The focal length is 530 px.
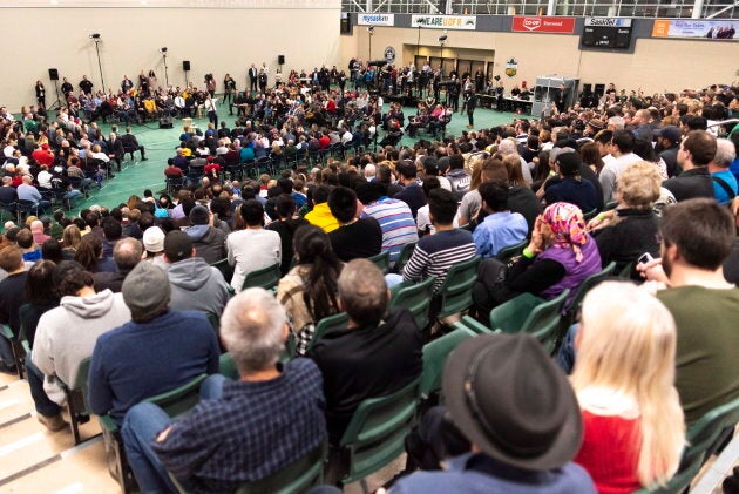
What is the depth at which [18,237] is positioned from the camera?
5250 millimetres

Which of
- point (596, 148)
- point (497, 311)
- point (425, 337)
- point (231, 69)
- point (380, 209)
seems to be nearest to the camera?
point (497, 311)

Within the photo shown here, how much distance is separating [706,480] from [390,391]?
1614mm

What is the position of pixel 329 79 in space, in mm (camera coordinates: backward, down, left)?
(-24406, -7654, 1847)

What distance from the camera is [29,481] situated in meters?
2.88

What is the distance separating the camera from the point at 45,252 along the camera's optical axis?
454 centimetres

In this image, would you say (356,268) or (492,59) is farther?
(492,59)

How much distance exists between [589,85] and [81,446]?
70.7 ft

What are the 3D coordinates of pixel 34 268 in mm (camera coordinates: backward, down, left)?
(-3656, 144, 2289)

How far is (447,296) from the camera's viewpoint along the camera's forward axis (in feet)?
12.9

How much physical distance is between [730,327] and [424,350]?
1338 mm

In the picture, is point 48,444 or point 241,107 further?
point 241,107

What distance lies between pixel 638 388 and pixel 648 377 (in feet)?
0.15

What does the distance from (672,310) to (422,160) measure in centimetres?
624

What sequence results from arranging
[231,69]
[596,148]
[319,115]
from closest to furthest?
[596,148]
[319,115]
[231,69]

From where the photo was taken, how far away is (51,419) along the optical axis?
11.1 feet

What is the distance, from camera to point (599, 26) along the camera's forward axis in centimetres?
2050

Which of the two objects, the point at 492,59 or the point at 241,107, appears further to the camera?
the point at 492,59

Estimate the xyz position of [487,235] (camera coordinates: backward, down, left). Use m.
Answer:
(-4.35, -0.10, -0.96)

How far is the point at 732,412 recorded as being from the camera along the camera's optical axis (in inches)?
79.0

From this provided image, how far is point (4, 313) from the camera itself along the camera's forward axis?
4070 mm

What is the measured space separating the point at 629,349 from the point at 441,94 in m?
25.0

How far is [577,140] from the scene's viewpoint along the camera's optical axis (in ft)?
26.7
